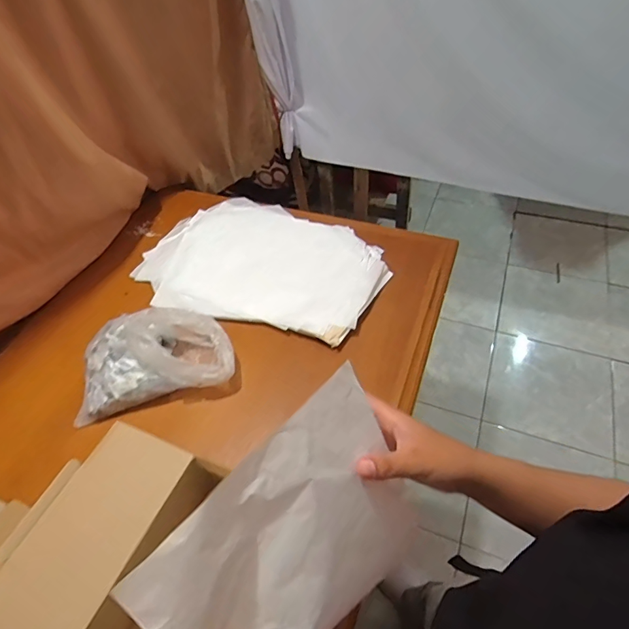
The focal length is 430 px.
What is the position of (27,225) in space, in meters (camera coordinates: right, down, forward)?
(-0.534, -0.165, 0.798)

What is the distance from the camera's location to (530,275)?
1.938 metres

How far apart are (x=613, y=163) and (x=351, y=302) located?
79.6 centimetres

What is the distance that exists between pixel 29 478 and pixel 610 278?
214.8 cm

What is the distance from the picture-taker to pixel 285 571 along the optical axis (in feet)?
0.965

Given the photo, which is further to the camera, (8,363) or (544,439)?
(544,439)

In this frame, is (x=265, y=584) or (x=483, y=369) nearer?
(x=265, y=584)

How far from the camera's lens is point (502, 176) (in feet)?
3.981

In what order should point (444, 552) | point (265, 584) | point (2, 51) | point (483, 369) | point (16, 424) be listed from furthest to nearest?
point (483, 369) → point (444, 552) → point (16, 424) → point (2, 51) → point (265, 584)

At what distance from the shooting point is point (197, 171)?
1.179 m

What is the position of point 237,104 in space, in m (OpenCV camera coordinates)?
(-0.217, -0.593, 1.209)

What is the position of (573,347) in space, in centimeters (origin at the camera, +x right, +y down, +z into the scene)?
(101.4, 12.9, 167.6)

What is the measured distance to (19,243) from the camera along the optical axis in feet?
2.642

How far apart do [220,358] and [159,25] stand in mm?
748

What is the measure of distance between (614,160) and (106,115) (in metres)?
1.191

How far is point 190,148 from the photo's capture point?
113.3 centimetres

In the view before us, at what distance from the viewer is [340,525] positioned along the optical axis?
1.055ft

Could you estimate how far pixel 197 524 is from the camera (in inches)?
9.98

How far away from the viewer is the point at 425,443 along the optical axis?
1.184 feet

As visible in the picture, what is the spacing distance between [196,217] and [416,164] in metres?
0.673

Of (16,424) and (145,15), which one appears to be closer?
(16,424)

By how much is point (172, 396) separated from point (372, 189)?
152.2cm

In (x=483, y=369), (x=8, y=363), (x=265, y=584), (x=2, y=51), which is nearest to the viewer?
(x=265, y=584)
